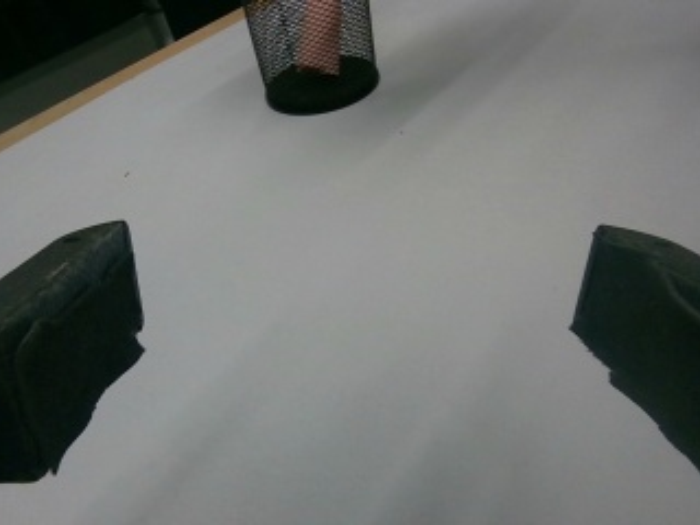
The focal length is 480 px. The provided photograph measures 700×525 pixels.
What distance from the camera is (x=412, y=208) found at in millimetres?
234

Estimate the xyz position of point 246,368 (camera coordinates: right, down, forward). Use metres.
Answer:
(-0.040, 0.041, 0.180)

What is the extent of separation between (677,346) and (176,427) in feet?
0.50

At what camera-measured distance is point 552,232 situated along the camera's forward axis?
0.686 ft

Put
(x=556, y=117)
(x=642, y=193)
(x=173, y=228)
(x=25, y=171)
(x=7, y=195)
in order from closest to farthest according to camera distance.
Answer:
1. (x=642, y=193)
2. (x=173, y=228)
3. (x=556, y=117)
4. (x=7, y=195)
5. (x=25, y=171)

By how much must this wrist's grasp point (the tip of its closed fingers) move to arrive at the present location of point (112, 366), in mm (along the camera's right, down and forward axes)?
(-46, 12, -32)

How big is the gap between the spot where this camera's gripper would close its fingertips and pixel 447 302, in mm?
84

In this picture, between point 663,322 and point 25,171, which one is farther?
point 25,171

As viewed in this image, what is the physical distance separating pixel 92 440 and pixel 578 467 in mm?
161

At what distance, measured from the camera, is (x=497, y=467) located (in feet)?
0.47

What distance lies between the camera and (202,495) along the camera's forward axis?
0.15m

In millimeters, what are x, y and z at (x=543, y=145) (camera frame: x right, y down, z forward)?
(101, -62, 255)

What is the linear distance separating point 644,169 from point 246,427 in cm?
21.3

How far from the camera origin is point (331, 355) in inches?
7.04

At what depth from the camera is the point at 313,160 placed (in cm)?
27.8

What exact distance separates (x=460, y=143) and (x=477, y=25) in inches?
6.90

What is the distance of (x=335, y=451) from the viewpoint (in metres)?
0.15

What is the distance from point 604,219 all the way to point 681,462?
4.15 inches

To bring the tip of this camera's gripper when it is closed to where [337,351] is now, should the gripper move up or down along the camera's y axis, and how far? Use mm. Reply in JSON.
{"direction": "down", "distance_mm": 27}

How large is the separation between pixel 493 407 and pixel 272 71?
0.842 feet

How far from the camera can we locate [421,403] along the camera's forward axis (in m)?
0.16

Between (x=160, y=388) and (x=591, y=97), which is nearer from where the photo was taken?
(x=160, y=388)

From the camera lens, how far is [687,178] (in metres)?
0.22

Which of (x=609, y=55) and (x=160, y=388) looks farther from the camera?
(x=609, y=55)

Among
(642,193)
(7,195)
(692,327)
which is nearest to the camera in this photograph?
(692,327)

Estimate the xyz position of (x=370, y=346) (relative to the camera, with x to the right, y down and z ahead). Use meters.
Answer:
(0.007, 0.032, 0.179)

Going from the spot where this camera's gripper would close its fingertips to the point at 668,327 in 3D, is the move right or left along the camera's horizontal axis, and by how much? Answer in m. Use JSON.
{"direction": "right", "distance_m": 0.043}
